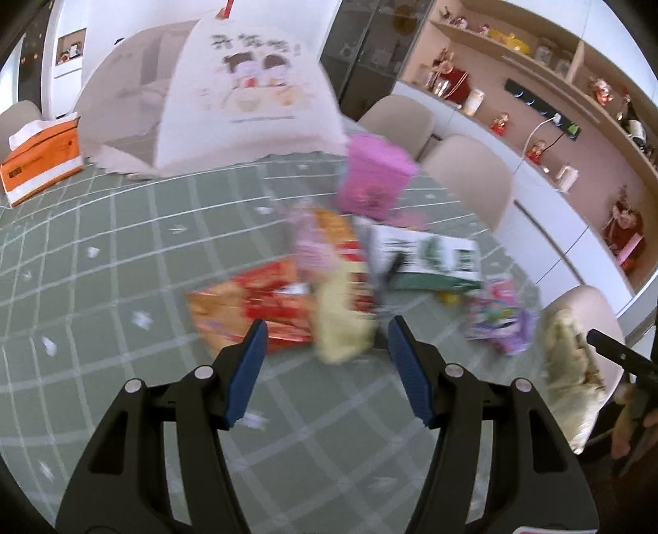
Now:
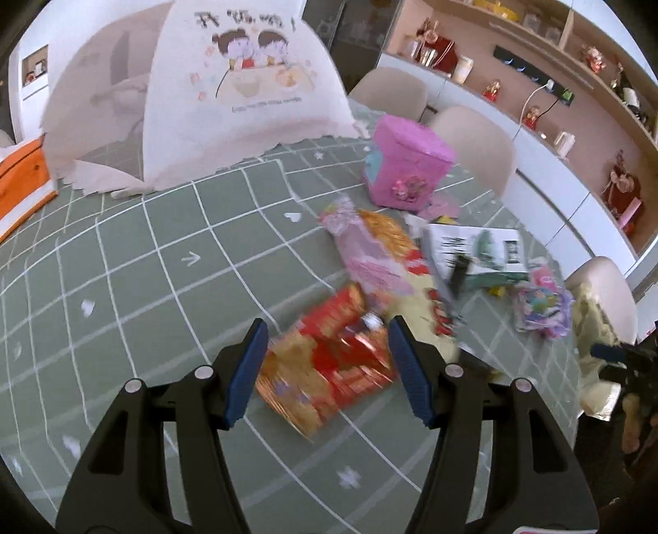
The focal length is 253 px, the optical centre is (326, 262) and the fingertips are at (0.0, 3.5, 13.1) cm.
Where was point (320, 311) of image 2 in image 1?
[253, 272]
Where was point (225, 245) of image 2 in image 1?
[207, 223]
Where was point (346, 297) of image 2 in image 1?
[280, 266]
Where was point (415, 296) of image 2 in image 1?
[338, 276]
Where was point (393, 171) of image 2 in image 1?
[355, 179]
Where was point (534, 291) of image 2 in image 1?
[489, 302]
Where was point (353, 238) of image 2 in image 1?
[302, 228]
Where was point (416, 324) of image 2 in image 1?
[331, 298]
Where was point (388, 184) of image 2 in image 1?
[350, 191]
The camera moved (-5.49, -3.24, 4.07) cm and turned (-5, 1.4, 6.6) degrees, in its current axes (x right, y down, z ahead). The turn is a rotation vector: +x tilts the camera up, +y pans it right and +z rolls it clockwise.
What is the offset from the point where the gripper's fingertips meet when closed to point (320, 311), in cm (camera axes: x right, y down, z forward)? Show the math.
Match in image 1: (253, 272)
Lens distortion: small
With the camera's turn undone = (253, 272) rotated by (5, -1.4, -6.6) degrees = (247, 259)
Shift in x = 247 - 320 = -73 px
Pixels from centre = 247 - 326 = -79 px
Depth = (focal length × move right - pixels from centre × move ahead) / shift = (253 × (-5.49) - (-79) × 4.07) / (-73) = (-1388.97 - (-321.53)) / (-73) = -1067.44 / (-73) = 14.6 cm
Right of the camera = (x - centre x) × depth / focal length = (320 - 326) × 14.6 / 253 = -0.3 cm
Down from the camera = (y - centre y) × depth / focal length = (311 - 262) × 14.6 / 253 = 2.8 cm
Offset = (right, down, depth) - fingertips = (-0.3, 2.8, 14.6) - (0.0, 3.5, 13.1) = (-0.3, -0.7, 1.5) cm
Is that point where the fingertips would close? no
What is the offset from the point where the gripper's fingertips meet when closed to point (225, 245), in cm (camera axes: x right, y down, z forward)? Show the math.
Match in image 1: (207, 223)
Lens distortion: too large to triangulate
Estimated depth ≈ 19.4 cm
Right of the camera ≈ -8.2 cm
Down from the camera ≈ -1.3 cm
Offset = (right, down, depth) - fingertips = (-8.2, -1.3, 19.4) - (0.0, 3.5, 13.1) = (-8.2, -4.8, 6.3) cm
Is that point where the fingertips would close? no
